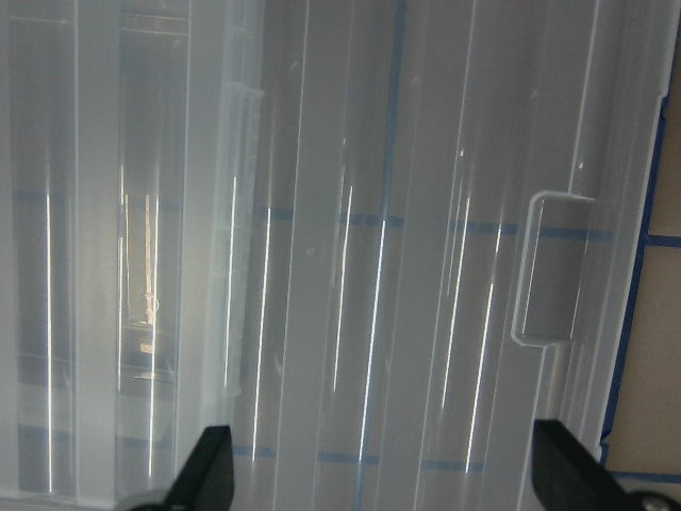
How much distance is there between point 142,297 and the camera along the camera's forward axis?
0.464 meters

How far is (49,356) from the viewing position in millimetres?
472

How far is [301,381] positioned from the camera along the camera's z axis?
1.570 ft

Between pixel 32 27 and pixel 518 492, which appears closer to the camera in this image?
pixel 32 27

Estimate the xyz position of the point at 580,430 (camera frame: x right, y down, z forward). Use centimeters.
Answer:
(23.3, 17.2, 48.4)

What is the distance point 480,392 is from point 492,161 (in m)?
0.220

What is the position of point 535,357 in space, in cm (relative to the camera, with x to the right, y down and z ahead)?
(18.4, 9.7, 47.2)

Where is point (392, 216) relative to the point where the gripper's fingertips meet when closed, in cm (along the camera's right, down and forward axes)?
(3.3, -9.3, 29.1)

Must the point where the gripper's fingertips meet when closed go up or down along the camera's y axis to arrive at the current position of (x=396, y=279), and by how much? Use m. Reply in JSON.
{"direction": "up", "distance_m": 0.035}

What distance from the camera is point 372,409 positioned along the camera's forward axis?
48.3 centimetres

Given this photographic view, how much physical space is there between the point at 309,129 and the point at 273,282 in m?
0.143

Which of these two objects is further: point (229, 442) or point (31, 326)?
point (31, 326)

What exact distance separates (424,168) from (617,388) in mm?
284

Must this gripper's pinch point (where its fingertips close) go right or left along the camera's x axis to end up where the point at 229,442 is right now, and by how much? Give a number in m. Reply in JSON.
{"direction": "left", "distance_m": 0.045}

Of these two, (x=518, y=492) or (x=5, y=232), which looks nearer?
(x=5, y=232)

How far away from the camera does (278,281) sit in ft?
1.517

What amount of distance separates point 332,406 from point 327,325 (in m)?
0.082

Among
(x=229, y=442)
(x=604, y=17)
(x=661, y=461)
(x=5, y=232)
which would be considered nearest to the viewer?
(x=229, y=442)

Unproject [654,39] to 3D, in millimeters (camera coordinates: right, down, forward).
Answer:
(269, -186, 424)

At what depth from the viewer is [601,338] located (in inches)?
18.44

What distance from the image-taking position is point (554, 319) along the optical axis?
0.466 metres

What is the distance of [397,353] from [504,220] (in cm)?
15.9

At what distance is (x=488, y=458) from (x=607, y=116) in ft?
1.115

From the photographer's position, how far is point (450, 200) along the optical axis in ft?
1.471

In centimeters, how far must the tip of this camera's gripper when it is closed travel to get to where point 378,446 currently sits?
35.5

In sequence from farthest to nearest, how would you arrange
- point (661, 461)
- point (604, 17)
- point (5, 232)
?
point (661, 461) → point (5, 232) → point (604, 17)

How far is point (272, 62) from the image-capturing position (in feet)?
1.411
